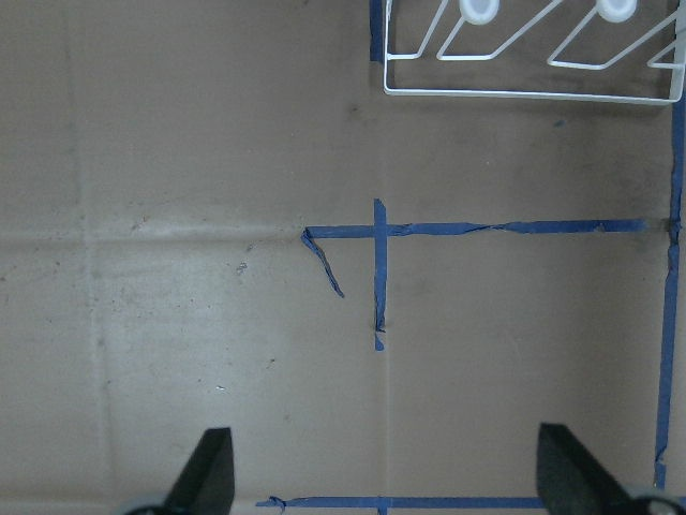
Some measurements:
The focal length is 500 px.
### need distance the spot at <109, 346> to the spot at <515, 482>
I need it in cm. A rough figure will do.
38

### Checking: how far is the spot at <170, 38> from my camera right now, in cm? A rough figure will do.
40

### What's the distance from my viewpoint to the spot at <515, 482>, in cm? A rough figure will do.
44

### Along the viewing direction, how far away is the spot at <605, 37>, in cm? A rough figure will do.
39

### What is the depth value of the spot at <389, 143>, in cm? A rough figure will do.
41

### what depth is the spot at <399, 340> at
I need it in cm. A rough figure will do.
42

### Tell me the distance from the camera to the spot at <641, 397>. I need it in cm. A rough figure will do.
42

